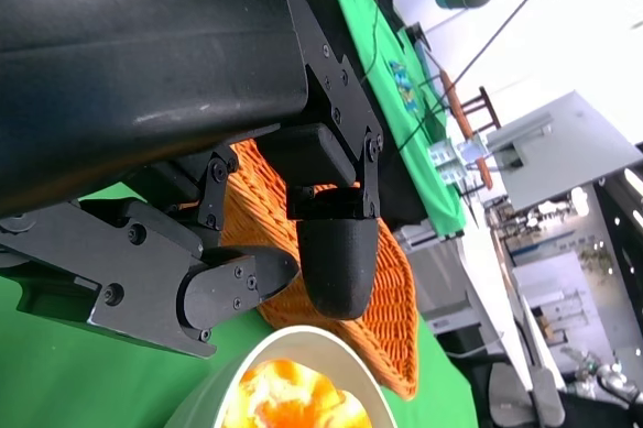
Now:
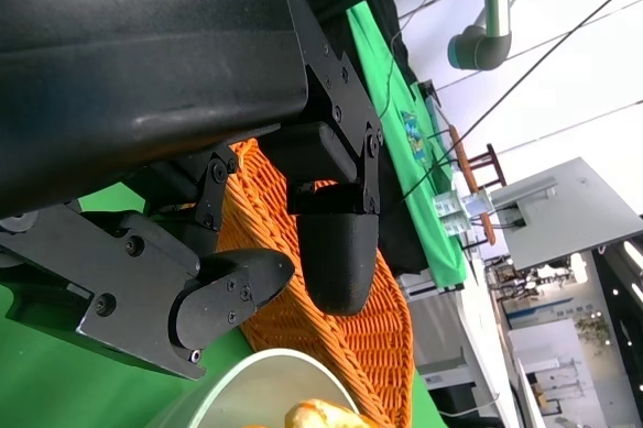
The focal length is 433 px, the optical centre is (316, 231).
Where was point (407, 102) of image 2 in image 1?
[395, 51]
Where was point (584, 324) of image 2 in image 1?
[586, 255]
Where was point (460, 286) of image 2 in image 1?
[460, 233]
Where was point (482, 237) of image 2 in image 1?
[480, 182]
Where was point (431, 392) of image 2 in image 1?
[438, 336]
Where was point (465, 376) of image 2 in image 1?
[470, 318]
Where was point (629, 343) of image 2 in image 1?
[631, 270]
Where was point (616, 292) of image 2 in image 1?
[617, 221]
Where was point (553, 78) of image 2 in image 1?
[545, 9]
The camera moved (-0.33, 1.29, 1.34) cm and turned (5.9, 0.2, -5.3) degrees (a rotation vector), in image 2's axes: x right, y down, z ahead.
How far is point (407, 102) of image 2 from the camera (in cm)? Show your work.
In image 1: (395, 51)
Lens distortion: small
Without the rotation = (395, 51) rotated by (-5.9, -0.2, 5.3) degrees = (404, 109)
Disparity in y = 109 - 102 = 7 px, too small to triangulate
Estimated depth ≈ 107.9 cm
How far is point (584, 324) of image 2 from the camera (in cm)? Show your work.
In image 1: (586, 255)
Lens distortion: small
Without the rotation = (586, 255) rotated by (-5.9, -0.2, 5.3) degrees = (582, 325)
Disparity in x = 582 - 584 = -2 px, too small to triangulate
Estimated depth ≈ 515.3 cm
